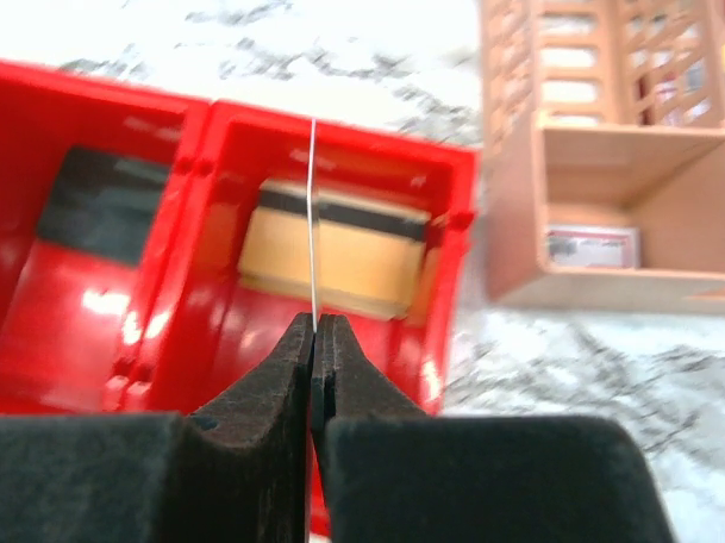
**Question:** Tapping the gold card located at (330, 257) on its right side as the camera sees it: will that move the gold card located at (330, 257) away from the black card located at (100, 205)?
**Answer:** No.

**Question:** Reading across the image the way English is read, which one comes later, the gold card located at (330, 257) or the black card located at (100, 205)?
**Answer:** The gold card.

